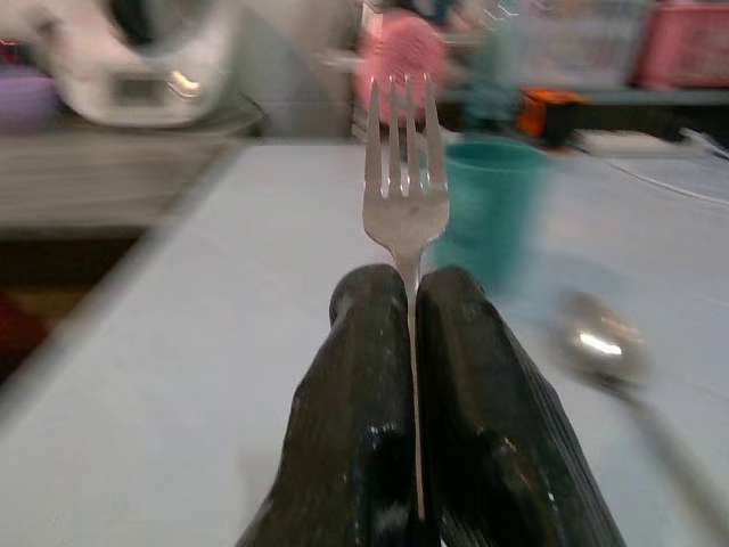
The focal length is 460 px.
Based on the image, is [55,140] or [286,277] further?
[55,140]

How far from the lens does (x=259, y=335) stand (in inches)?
10.15

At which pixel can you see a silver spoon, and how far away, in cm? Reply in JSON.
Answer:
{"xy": [603, 345], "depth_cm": 22.7}

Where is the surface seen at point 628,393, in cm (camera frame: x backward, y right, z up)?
(-21.8, 12.5, -6.0)

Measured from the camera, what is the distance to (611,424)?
20.1 centimetres

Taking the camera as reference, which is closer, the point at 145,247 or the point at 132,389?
the point at 132,389

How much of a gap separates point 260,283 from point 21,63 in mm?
972

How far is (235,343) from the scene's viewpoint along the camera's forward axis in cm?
25.1

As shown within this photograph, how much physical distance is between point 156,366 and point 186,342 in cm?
2.2

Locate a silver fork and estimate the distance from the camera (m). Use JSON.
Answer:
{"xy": [407, 193], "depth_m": 0.132}

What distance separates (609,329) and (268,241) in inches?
9.99

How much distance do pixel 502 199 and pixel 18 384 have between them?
0.863 ft

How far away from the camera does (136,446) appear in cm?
18.8

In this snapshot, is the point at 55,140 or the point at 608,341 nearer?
the point at 608,341

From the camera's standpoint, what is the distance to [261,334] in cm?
25.9

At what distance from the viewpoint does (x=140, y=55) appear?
794 millimetres

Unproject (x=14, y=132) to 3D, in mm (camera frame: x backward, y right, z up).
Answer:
(-798, -609, 236)

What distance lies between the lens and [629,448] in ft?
0.623

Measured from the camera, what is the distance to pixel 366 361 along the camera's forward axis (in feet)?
0.210
